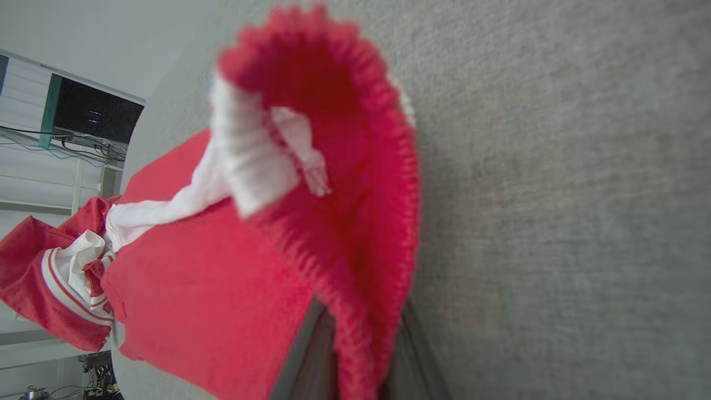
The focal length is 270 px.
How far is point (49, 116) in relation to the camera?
131.1 centimetres

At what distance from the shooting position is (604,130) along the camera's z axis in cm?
5.4

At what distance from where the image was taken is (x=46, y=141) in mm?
1362

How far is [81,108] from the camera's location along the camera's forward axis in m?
1.348
